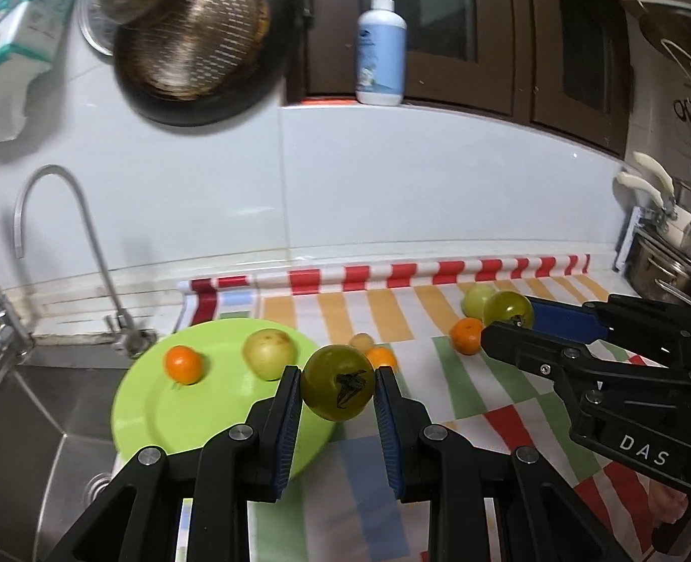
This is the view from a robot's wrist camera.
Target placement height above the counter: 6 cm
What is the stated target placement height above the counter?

6 cm

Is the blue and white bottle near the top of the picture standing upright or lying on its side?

Standing upright

What's the distance from my viewpoint to the yellow-green fruit at (x=268, y=351)? Measure in centimeters. Roughly is fine.

26

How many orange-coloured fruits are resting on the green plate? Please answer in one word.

One

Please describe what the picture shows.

The picture shows a kitchen counter beside a metal sink, where black grippers hold round greenish fruits above a striped cloth, a green plate and several other fruits.

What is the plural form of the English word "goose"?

The plural form of "goose" is "geese".

